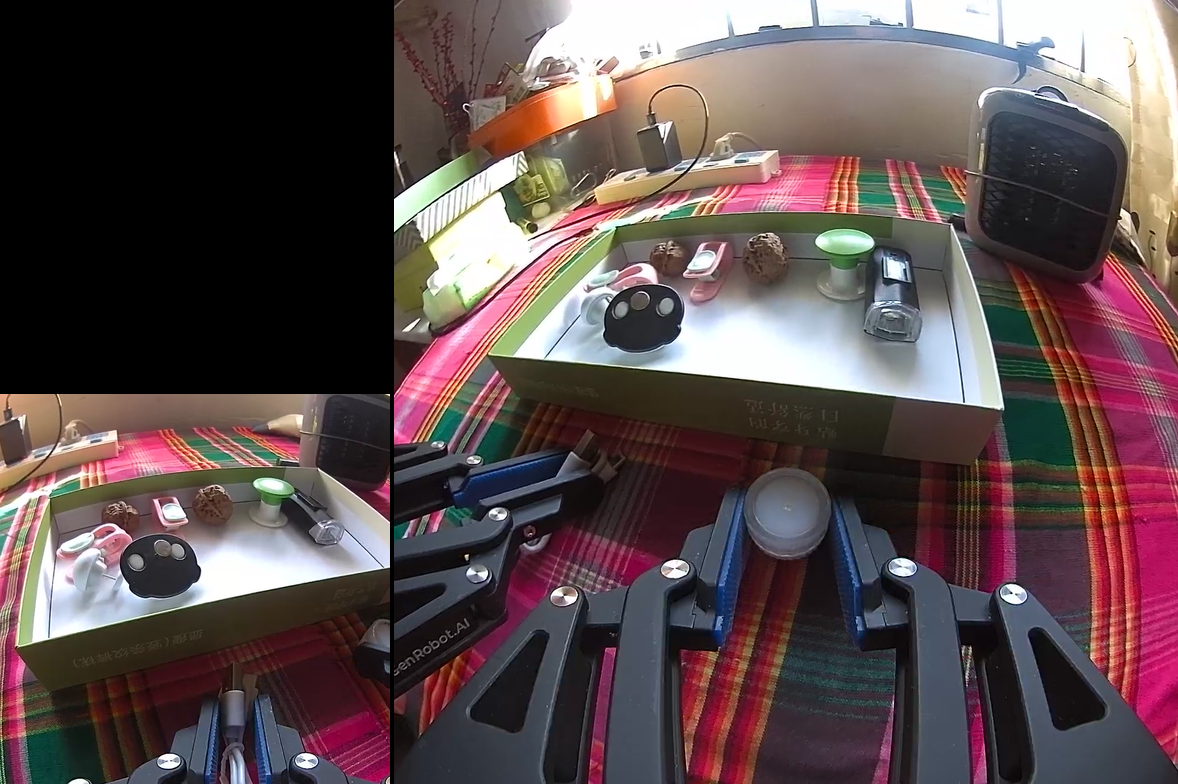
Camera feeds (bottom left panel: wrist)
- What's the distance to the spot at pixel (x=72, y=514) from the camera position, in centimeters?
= 21.6
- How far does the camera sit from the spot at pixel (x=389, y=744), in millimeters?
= 103
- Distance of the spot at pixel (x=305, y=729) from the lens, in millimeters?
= 113
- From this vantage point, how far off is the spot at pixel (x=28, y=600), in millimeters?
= 128
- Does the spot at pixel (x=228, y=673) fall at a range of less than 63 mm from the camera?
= No
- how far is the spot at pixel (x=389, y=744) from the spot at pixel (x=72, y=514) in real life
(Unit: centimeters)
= 25.7
